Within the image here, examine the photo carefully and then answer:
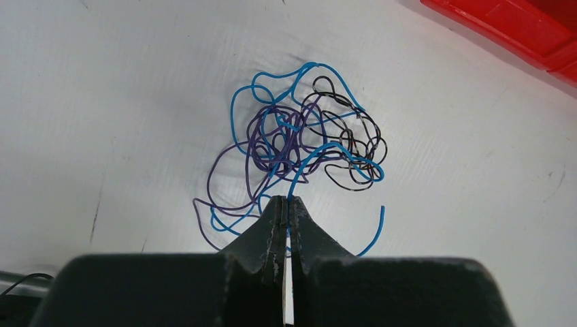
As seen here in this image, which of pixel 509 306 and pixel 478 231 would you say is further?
pixel 509 306

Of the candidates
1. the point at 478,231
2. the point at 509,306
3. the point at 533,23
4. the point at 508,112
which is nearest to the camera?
the point at 533,23

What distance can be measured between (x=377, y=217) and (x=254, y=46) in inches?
7.17

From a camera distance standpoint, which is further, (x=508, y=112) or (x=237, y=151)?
(x=508, y=112)

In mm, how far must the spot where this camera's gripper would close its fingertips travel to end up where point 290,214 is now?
36

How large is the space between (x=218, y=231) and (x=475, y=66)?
0.846 feet

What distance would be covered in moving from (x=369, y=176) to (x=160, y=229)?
184 millimetres

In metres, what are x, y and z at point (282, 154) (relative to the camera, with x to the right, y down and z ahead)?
(-0.007, -0.009, 0.238)

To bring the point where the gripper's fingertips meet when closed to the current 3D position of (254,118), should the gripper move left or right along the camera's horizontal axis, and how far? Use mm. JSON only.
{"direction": "left", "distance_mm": 27}

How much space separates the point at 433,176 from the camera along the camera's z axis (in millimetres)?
268

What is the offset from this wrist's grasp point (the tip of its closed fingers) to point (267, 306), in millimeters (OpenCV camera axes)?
(-3, 7, -96)

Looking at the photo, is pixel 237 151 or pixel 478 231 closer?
pixel 237 151

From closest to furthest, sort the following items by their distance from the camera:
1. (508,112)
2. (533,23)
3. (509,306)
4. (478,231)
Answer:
(533,23)
(508,112)
(478,231)
(509,306)

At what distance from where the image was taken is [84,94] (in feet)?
0.683

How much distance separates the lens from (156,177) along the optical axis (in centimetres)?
23.2

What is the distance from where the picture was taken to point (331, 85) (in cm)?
23.0

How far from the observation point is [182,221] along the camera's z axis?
24.6cm

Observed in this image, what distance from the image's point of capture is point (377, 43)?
22.5 centimetres

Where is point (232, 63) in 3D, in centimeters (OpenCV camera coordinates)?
(-4.3, -7.4, 21.5)

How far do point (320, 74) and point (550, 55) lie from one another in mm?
168

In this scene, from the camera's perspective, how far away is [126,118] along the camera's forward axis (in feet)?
0.710

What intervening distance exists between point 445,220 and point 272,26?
0.776ft

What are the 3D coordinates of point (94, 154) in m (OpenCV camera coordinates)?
(-0.148, -0.008, 0.221)

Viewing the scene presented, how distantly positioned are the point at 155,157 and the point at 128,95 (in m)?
0.049

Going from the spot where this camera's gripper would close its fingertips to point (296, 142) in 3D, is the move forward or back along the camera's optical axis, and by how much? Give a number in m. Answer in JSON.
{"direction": "forward", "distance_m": 0.089}

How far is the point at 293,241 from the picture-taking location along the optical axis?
0.088 m

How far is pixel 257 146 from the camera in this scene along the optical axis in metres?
0.235
